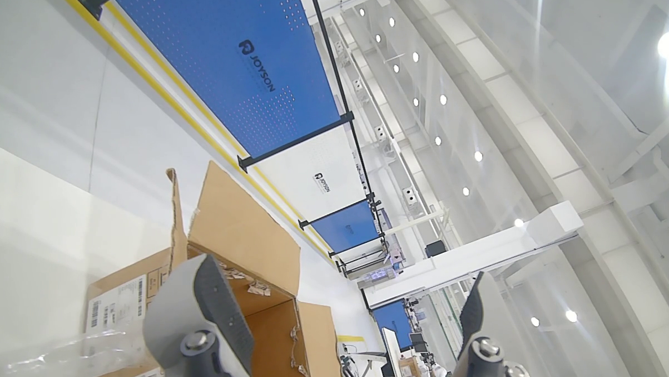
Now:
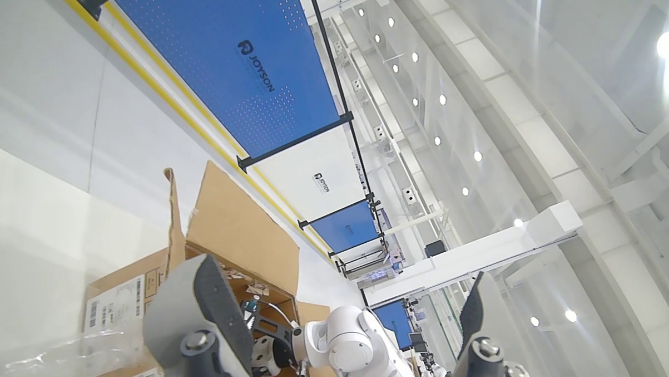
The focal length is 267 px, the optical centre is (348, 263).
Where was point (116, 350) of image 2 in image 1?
[118, 350]
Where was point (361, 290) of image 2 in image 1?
[362, 290]
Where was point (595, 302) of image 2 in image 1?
[595, 302]
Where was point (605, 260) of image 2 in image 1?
[605, 260]
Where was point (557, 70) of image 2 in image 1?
[558, 70]
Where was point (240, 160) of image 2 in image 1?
[241, 160]
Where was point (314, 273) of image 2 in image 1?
[315, 273]
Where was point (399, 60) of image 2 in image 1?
[400, 60]
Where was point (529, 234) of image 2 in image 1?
[530, 234]
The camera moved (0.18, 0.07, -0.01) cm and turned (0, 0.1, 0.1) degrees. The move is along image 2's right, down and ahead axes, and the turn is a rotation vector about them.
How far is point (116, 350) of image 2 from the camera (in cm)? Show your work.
Match in image 1: (118, 350)
Lens distortion: too large to triangulate
Depth ≈ 28.2 cm
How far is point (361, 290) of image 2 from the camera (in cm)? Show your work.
Match in image 1: (362, 290)
Lens distortion: small
Without the rotation = (362, 290) rotated by (0, -0.1, -0.1) degrees = (362, 290)
Parallax in x = 362 − 361 = 1 px, too small to triangulate
Depth ≈ 633.1 cm
